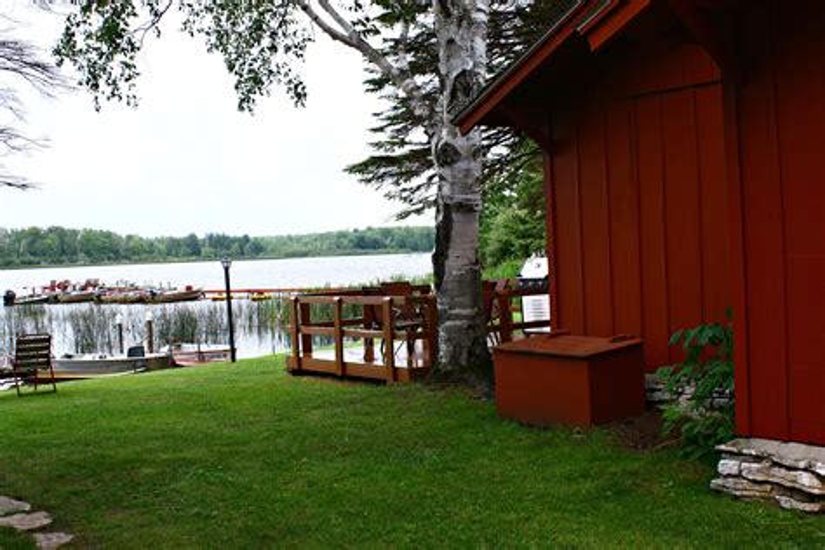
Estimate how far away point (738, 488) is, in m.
4.48
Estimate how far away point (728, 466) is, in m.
4.55
